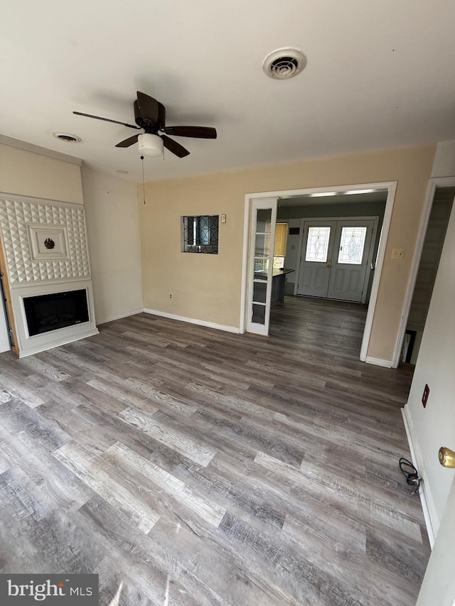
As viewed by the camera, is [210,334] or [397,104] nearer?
[397,104]

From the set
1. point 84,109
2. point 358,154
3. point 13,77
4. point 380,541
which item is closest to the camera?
point 380,541

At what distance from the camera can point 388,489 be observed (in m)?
1.53

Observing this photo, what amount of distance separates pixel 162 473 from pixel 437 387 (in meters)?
1.89

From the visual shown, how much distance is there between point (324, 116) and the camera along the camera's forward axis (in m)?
2.07

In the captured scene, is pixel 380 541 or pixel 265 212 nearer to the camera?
pixel 380 541

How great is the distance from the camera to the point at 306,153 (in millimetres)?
2885

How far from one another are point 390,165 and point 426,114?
0.78m

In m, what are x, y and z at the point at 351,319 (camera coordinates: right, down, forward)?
(2.52, 0.33, 4.96)

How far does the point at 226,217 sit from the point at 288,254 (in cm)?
380

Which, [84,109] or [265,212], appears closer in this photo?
[84,109]

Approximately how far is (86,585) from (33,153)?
390cm

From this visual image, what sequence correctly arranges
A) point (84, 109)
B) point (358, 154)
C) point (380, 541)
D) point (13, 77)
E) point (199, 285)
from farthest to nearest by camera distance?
point (199, 285), point (358, 154), point (84, 109), point (13, 77), point (380, 541)

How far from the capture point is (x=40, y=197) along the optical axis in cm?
302

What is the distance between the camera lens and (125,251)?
452cm

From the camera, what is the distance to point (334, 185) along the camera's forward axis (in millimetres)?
2992

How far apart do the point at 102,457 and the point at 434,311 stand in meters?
2.73

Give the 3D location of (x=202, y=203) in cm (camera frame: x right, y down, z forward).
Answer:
(-41, -161, 396)

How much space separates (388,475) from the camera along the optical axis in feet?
5.32

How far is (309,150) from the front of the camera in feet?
9.16

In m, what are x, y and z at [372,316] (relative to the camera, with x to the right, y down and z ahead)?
(1.82, 0.17, 3.07)

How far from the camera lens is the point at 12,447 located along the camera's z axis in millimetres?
1731

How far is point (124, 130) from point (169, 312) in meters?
3.02
